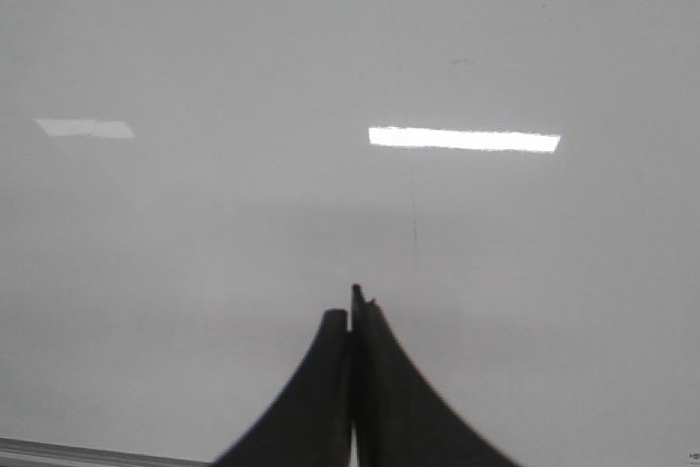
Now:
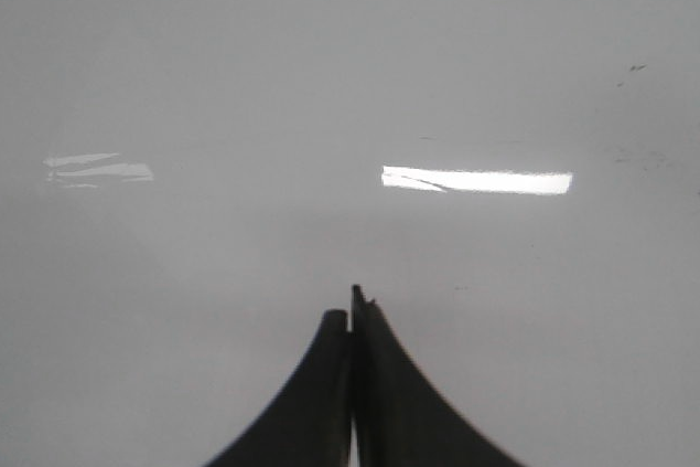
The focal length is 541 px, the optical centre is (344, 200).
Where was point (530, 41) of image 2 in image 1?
out of view
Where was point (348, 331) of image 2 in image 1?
on the gripper
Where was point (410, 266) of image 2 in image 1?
[398, 37]
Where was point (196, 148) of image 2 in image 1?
out of view
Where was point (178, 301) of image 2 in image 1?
[124, 91]
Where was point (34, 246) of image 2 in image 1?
out of view
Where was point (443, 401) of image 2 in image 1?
on the gripper
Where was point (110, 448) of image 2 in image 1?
[50, 266]
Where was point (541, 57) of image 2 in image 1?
out of view
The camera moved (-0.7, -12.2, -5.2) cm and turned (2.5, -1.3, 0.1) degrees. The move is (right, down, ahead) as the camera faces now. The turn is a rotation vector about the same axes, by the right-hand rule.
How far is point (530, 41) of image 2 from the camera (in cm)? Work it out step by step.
Same point in image 1: out of view, so can't triangulate
Estimated depth ≈ 35.3 cm
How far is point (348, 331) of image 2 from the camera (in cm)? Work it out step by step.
Same point in image 1: it moves with the camera, so can't triangulate
Estimated depth ≈ 10.6 cm
